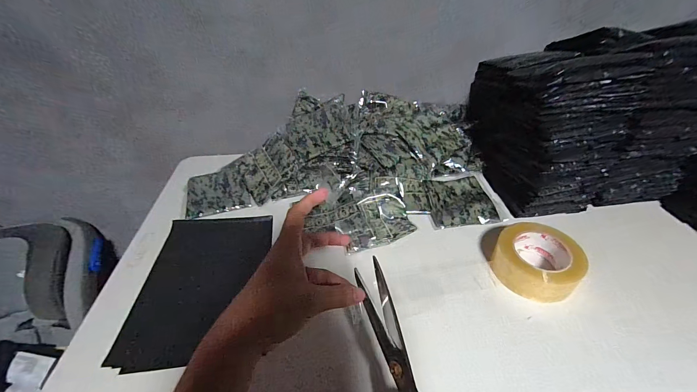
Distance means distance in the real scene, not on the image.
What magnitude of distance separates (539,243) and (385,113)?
1.317 feet

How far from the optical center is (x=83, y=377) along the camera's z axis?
369mm

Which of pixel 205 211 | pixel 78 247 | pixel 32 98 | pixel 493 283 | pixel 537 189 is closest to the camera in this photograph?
pixel 493 283

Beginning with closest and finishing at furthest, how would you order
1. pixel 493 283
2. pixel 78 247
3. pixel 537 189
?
pixel 493 283 → pixel 537 189 → pixel 78 247

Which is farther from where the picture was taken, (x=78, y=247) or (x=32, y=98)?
(x=78, y=247)

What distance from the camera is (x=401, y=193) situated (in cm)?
60.8

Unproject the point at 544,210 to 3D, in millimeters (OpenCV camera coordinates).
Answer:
(372, 28, 569)

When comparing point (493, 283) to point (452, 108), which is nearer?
point (493, 283)

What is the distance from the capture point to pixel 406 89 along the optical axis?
0.691m

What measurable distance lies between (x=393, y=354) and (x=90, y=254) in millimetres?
930

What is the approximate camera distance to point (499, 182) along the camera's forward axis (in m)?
0.628

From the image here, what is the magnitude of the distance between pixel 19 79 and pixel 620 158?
119.4 cm

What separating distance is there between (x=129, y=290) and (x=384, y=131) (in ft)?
1.750

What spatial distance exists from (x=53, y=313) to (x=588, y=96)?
48.58 inches

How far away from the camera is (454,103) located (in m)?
0.712

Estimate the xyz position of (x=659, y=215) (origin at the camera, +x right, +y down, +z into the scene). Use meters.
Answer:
(0.615, 0.038, 0.596)

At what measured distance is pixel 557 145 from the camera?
1.613 ft

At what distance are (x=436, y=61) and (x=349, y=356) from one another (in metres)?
0.623

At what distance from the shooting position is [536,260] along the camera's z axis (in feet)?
1.667

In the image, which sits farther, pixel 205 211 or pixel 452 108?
pixel 452 108

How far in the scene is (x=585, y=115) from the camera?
18.22 inches

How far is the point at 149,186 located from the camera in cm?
86.4

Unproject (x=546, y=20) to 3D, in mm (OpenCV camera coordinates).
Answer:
(426, -379, 649)
